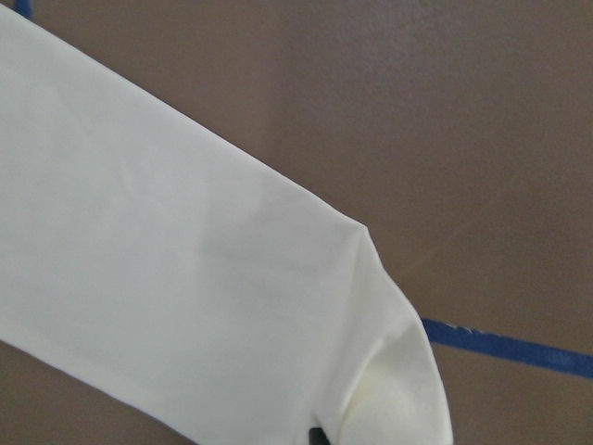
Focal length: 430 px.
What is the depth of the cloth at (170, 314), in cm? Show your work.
True size ≈ 13.1 cm
Edge pixels: (120, 399), (262, 164)
Size in the image = √((262 - 120)² + (399 - 164)²) = 275 px
Depth = focal length · true size / size in the image = 430 · 13.1 / 275 = 20.5 cm
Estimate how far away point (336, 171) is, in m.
0.200
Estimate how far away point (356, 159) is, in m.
0.200
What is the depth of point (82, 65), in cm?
20.9
